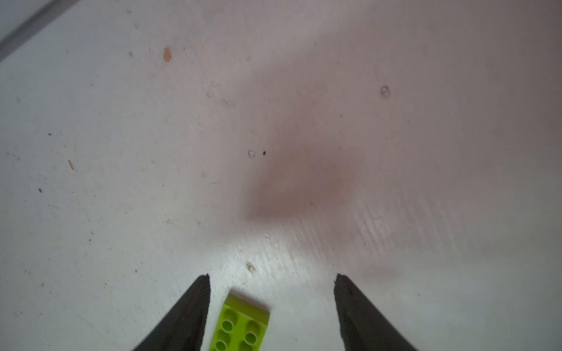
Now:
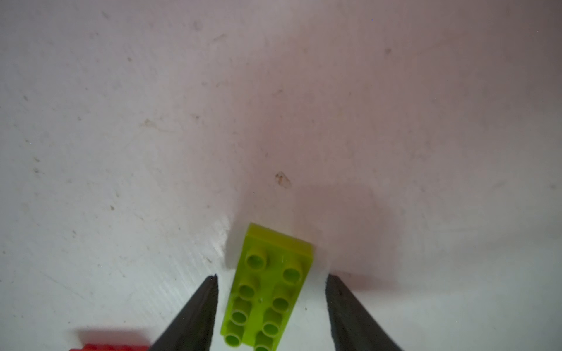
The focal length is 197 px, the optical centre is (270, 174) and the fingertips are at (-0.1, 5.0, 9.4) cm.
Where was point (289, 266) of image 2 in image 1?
[249, 331]
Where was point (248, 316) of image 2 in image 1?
out of view
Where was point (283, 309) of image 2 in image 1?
out of view
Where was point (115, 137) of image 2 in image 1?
[146, 226]
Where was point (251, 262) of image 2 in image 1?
[225, 325]
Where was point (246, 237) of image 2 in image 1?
[223, 306]
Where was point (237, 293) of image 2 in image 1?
[215, 345]
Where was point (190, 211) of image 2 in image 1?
[188, 280]
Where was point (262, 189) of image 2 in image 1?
[237, 272]
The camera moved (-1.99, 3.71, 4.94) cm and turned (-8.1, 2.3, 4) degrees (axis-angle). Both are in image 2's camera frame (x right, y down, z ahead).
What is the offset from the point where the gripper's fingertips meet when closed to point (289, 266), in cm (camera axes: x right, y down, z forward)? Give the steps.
Same point in image 1: (249, 331)
Lens distortion: small
Corrected for the turn = (249, 331) rotated by (8.1, -2.3, -4) degrees = (252, 292)
Shift in x = 252 - 289 = -37 px
Pixels from centre = 252 - 270 = -18 px
Depth = (focal length * move right - pixels from centre * move ahead) / shift = (197 * (-1.99) - (-18) * 4.94) / (-37) = (-392.03 - (-88.92)) / (-37) = -303.11 / (-37) = 8.2 cm
Right of the camera ≈ 0.8 cm
Down from the camera ≈ 3.6 cm
From the fingertips = (right, down, depth) - fingertips = (0.8, 3.6, 8.2) - (-0.1, 5.0, 9.4) = (0.9, -1.4, -1.2) cm
Between the fingers? no
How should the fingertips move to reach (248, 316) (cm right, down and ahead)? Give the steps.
Same point in image 1: out of view, so can't triangulate
Estimated depth ≈ 9.4 cm
Right of the camera ≈ -1.1 cm
Down from the camera ≈ 6.4 cm
From the fingertips = (right, down, depth) - fingertips = (-1.1, 6.4, 9.4) - (-0.1, 5.0, 9.4) = (-1.0, 1.4, 0.0) cm
Between the fingers? maybe
